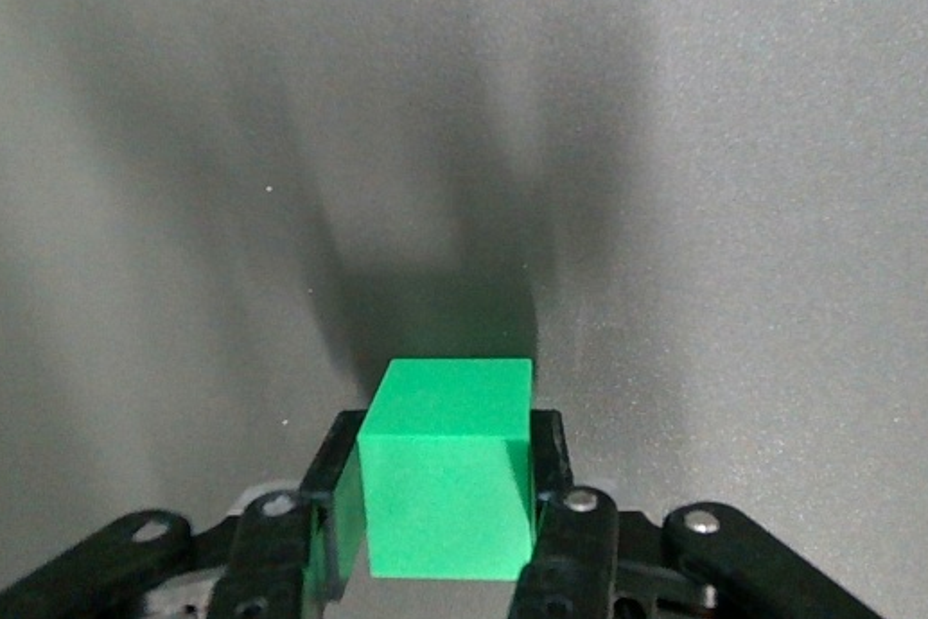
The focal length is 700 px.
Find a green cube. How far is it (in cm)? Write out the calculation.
Location: (446, 465)
Edge pixels: (446, 359), (446, 578)
Span in the image = 578 − 359 = 219 px
True span ≈ 4.8 cm
Depth = focal length × true span / span in the image = 700 × 4.8 / 219 = 15.3 cm
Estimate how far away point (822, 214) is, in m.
0.159
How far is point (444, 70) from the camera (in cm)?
15.7
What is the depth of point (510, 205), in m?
0.164
